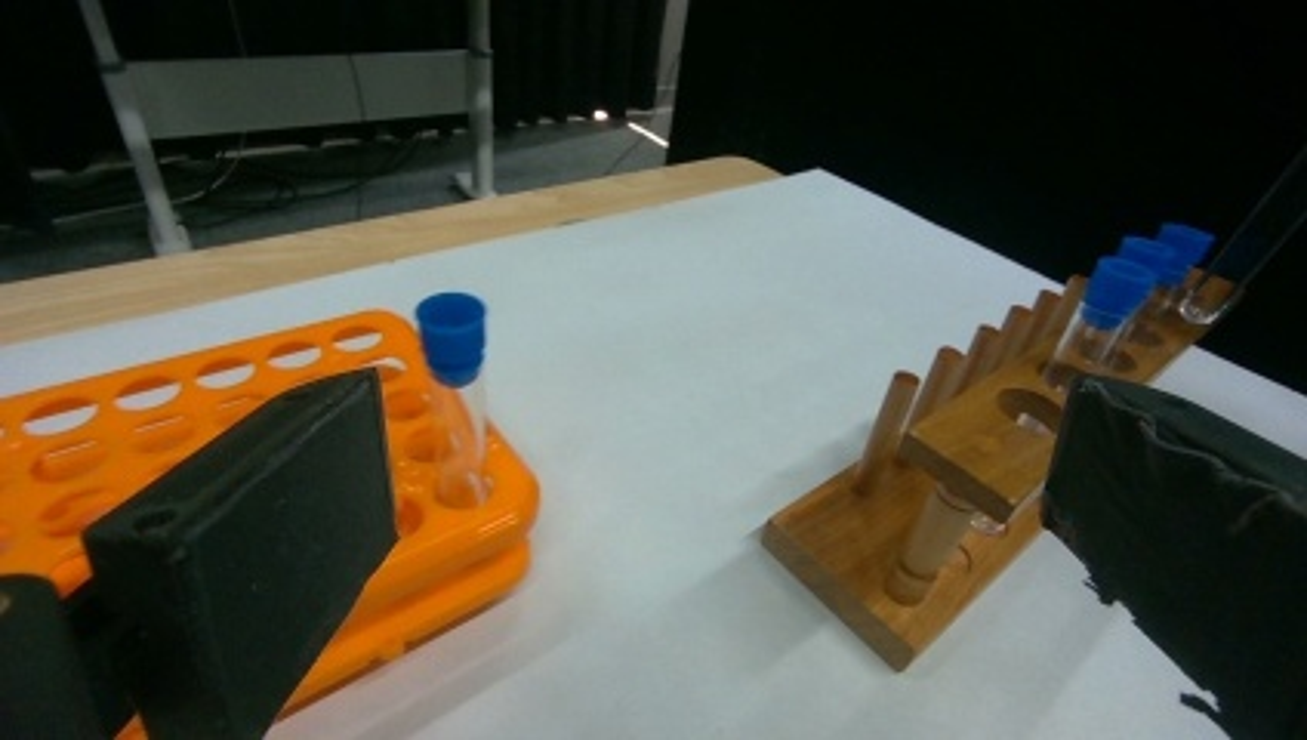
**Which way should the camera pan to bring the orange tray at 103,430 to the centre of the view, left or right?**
Left.

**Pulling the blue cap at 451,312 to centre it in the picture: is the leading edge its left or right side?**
Right.

